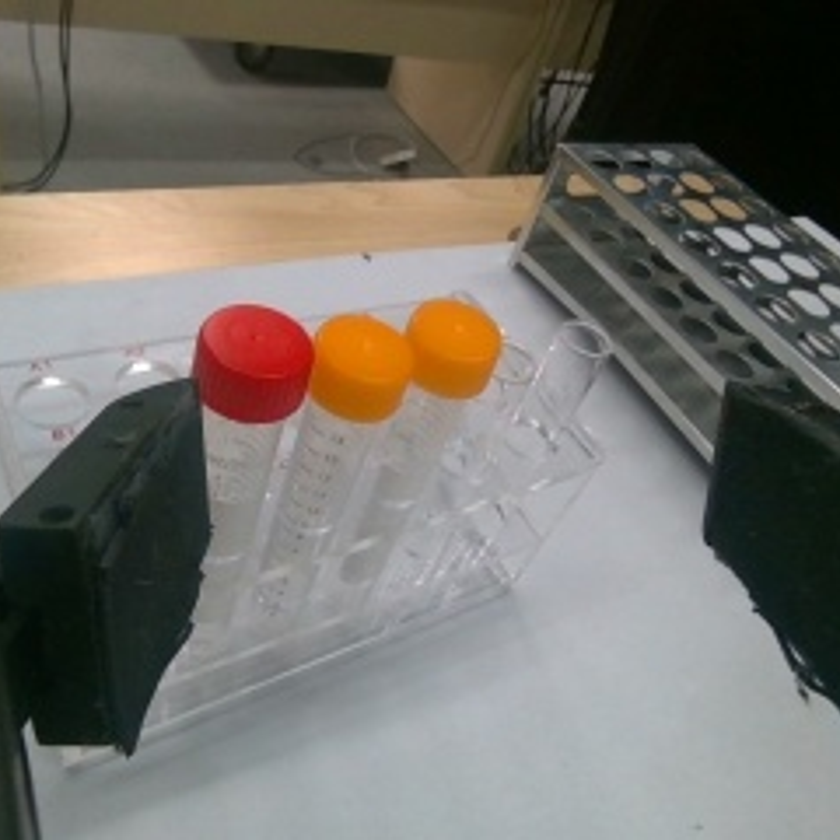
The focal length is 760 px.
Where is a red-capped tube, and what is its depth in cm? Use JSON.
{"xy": [253, 362], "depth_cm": 13.1}
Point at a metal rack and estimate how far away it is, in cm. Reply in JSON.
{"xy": [764, 264], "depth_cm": 33.7}
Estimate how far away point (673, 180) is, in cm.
37.7
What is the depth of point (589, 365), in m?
0.201
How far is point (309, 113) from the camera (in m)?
2.114
